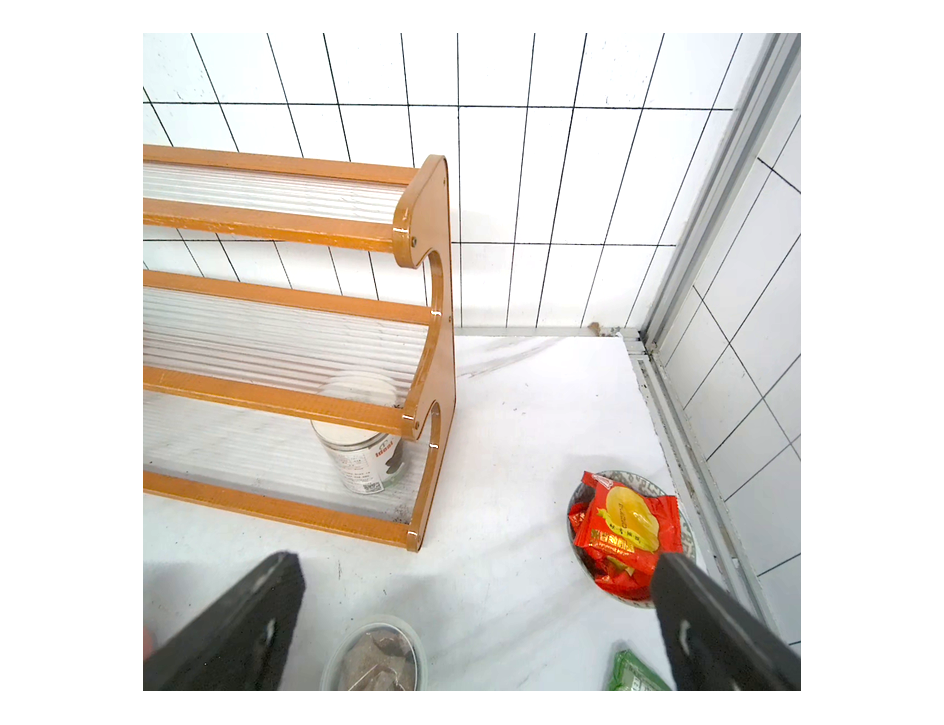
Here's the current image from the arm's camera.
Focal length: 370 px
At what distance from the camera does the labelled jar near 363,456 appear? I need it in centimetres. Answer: The depth is 35.5 centimetres.
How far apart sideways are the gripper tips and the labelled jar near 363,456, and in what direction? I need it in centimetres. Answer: Roughly 11.2 centimetres to the left.
